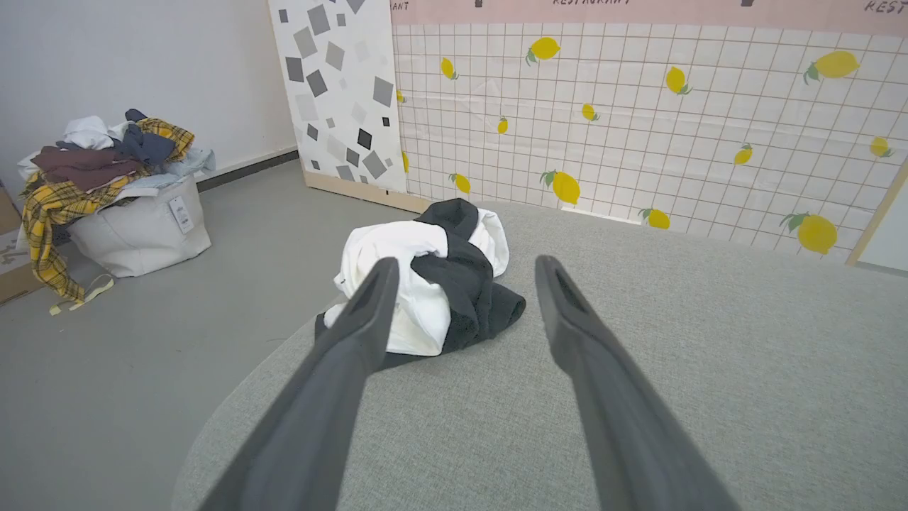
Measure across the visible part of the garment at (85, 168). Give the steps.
Physical size ≈ 10.6 cm
Edges: (84, 191), (87, 150)
Size in pixels = √((87 − 84)² + (191 − 150)²) = 41 px
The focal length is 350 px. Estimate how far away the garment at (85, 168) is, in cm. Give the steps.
Depth = focal length × physical size / size in pixels = 350 × 10.6 / 41 = 90.5 cm
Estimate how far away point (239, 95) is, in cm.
163.2
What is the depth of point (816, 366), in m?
0.256
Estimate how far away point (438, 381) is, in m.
0.269
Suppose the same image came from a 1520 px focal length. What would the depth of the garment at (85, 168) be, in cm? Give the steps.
Depth = focal length × physical size / size in pixels = 1520 × 10.6 / 41 = 393.0 cm
